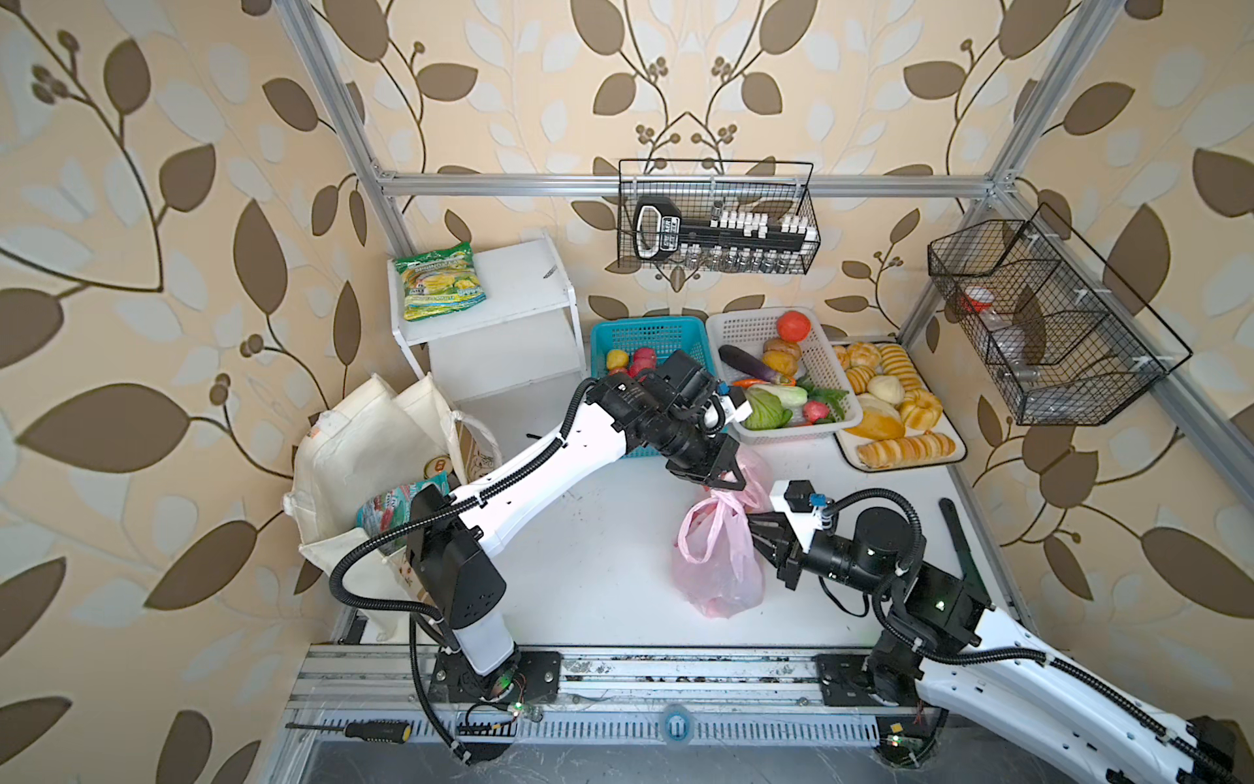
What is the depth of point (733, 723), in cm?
71.8
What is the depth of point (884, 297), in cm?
116.2
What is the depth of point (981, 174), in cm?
93.0
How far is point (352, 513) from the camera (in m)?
0.787
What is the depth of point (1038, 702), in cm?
49.3
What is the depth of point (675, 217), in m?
0.830
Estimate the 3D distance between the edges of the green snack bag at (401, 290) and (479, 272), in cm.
12.9
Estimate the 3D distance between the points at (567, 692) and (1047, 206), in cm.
109.7
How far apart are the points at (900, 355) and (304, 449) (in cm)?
121.3
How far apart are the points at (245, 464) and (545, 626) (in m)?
0.531
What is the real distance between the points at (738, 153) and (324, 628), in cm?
112.9
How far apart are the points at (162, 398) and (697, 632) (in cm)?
79.9
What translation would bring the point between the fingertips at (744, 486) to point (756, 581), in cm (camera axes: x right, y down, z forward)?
1.6, 13.5, -0.7
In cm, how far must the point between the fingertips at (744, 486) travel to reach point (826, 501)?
14.4
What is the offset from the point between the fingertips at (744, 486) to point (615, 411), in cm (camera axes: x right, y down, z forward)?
-17.5, -11.6, -17.2
